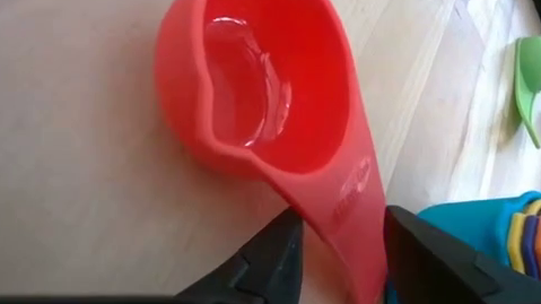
Prompt: Can you tell how far pixel (315, 104) is from the camera? Roughly is fine.
Response: 0.12m.

Prompt: Can you tell how far pixel (280, 206) is from the camera? Roughly is fine.
Response: 0.12m.

Prompt: Can you tell how far pixel (145, 188) is from the camera? Roughly is fine.
Response: 0.09m.

Prompt: Can you tell how far pixel (326, 232) is from the camera? Roughly is fine.
Response: 0.10m.

Prompt: Can you tell how far pixel (197, 240) is from the camera? Roughly is fine.
Response: 0.10m.

Prompt: Can you tell how far pixel (229, 118) is from the camera? Roughly is fine.
Response: 0.11m.

